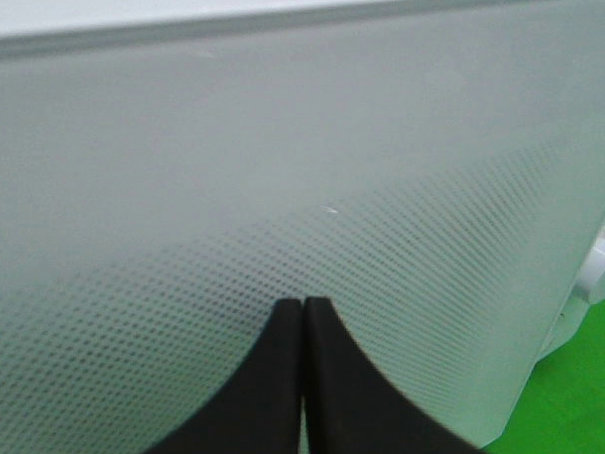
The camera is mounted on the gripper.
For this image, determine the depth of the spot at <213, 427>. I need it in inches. 2.7 inches or so.
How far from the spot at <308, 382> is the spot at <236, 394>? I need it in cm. I'd say 2.4 centimetres.
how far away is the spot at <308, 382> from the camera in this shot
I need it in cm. 9.9 centimetres from the camera.
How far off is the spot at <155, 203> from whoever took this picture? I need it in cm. It's 10.5 centimetres away.
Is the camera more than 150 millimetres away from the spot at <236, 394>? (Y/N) N
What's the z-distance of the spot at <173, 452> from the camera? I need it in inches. Roughly 2.4 inches from the viewpoint.
